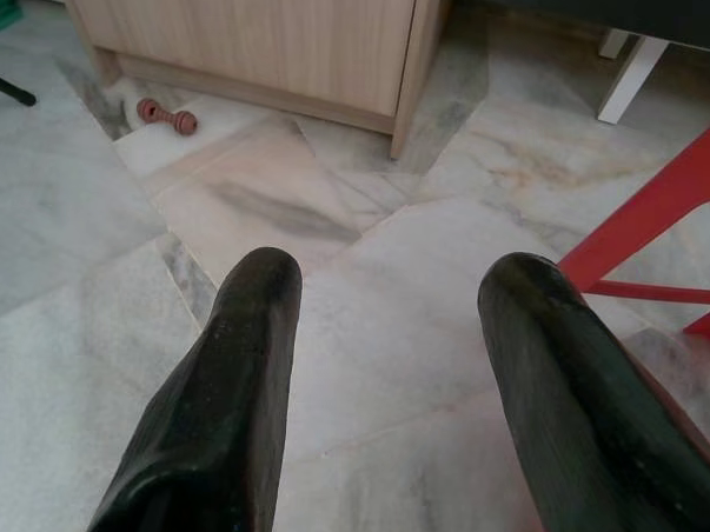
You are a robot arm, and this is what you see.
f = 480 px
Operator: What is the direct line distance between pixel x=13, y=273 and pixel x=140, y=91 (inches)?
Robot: 16.4 inches.
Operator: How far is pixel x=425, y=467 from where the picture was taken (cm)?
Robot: 56.1 centimeters.
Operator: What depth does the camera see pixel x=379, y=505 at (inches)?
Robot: 21.1 inches.
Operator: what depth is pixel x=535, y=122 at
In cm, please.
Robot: 92.4 centimeters.
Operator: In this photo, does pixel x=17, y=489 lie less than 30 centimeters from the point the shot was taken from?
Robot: No.
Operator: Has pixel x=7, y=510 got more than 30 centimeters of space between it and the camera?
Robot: Yes.
